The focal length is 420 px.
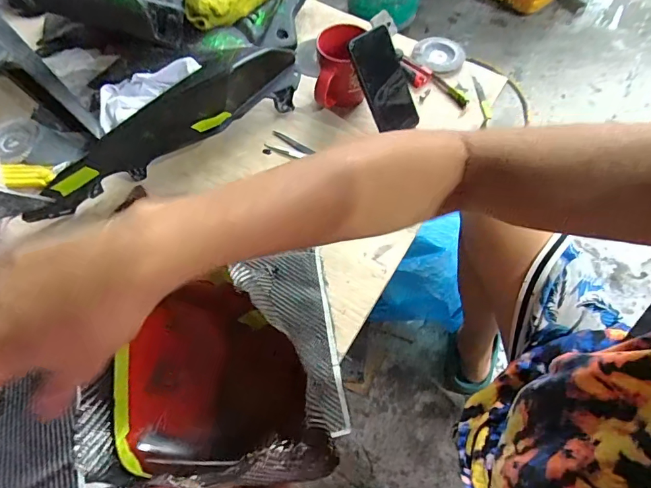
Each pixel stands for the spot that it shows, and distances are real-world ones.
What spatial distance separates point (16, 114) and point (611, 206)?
87.3 cm

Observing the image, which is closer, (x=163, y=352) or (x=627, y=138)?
(x=627, y=138)

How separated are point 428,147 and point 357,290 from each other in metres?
0.313

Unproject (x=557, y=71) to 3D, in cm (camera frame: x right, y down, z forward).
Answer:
(68.4, -50.8, 121.3)

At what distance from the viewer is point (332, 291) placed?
22.32 inches

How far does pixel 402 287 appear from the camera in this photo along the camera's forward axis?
0.810m

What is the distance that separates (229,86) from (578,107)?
1.080 m

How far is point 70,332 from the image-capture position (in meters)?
0.211

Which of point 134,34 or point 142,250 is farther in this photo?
point 134,34

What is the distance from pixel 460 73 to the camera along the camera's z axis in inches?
28.95

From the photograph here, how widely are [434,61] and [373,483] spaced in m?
0.799

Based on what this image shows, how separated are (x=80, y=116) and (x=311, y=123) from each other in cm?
35.9

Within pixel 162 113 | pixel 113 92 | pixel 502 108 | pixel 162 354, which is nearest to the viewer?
pixel 162 354

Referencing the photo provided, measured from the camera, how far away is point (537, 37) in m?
1.261

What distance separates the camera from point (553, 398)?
0.402m

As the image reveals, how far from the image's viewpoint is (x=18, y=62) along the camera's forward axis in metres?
0.689

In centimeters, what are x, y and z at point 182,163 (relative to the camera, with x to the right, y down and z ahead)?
(-22.3, -12.6, 65.9)

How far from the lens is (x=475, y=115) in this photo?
705 mm

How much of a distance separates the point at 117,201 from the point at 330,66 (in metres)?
0.385

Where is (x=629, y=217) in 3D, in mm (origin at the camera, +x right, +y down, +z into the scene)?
(174, -15, 235)

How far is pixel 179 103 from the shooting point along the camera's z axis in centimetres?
58.5

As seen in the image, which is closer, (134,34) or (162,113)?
(162,113)

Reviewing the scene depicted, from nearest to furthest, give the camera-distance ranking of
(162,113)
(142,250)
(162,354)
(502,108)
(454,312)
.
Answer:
(142,250)
(162,354)
(162,113)
(454,312)
(502,108)
